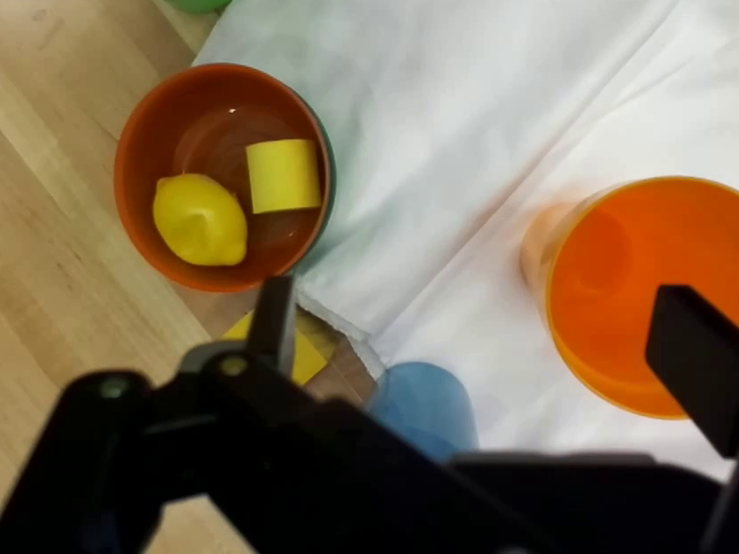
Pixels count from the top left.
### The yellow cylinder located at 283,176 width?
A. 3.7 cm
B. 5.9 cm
A. 3.7 cm

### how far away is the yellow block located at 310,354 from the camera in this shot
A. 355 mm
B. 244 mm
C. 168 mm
A. 355 mm

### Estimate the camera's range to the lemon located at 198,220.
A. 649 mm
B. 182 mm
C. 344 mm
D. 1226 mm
C. 344 mm

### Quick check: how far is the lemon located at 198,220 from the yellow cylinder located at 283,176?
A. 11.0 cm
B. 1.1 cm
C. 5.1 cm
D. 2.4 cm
C. 5.1 cm

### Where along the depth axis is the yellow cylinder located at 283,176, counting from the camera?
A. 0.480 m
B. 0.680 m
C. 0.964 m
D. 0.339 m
D. 0.339 m

